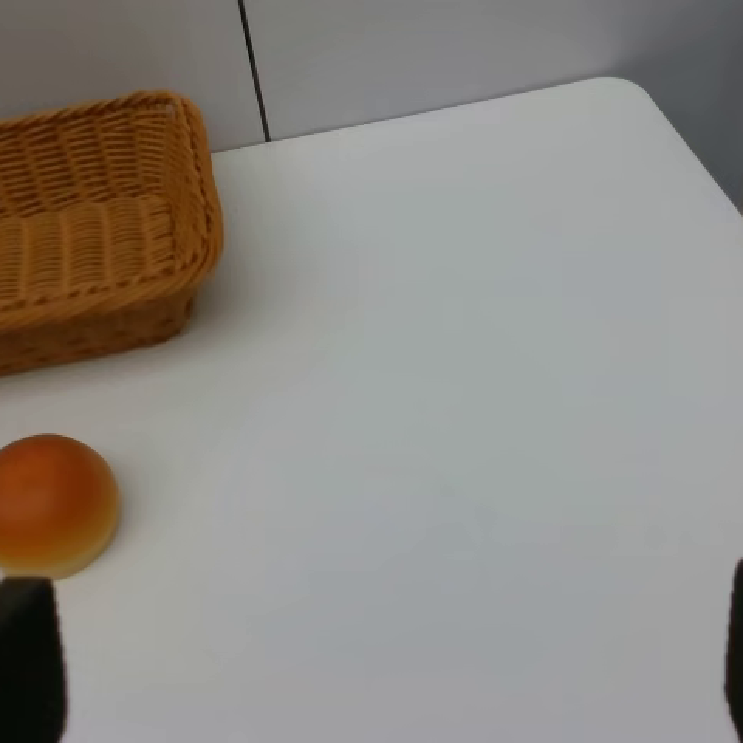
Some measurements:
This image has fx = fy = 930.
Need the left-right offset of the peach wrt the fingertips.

0.144m to the left

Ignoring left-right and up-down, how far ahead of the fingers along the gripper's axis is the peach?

roughly 0.265m

